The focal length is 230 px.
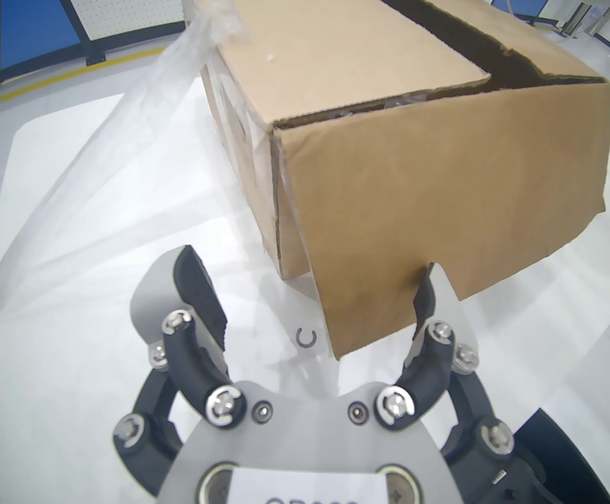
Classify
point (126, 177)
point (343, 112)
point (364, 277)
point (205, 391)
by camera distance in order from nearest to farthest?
point (205, 391), point (343, 112), point (364, 277), point (126, 177)

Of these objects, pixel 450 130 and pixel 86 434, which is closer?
pixel 450 130

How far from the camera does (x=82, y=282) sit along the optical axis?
20.5cm

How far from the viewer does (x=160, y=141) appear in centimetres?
29.1

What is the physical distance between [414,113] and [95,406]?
0.286m

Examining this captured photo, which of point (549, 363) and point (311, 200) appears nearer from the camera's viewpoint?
point (311, 200)

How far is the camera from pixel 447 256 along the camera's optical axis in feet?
0.443

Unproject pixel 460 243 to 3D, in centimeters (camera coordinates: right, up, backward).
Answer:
(8.9, 0.5, -13.5)

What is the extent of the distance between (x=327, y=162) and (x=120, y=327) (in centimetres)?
22.8

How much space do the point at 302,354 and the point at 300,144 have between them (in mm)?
172

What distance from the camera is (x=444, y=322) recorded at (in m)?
0.085

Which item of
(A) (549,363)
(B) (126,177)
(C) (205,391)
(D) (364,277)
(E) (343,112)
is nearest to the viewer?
(C) (205,391)

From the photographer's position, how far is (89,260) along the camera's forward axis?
215 mm

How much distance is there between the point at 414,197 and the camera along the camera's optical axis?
0.107 m

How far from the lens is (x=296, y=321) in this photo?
0.680 ft

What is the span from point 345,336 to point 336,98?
0.403ft

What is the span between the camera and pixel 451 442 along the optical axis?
67 millimetres

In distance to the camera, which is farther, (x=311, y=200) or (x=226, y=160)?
(x=226, y=160)

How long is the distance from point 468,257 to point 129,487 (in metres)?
0.287

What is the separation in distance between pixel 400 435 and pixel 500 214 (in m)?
0.142

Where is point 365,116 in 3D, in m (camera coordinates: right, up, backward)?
(0.020, 0.050, -0.083)

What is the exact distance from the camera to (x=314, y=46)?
4.26 inches

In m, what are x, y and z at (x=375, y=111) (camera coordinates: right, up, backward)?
(0.025, 0.053, -0.085)
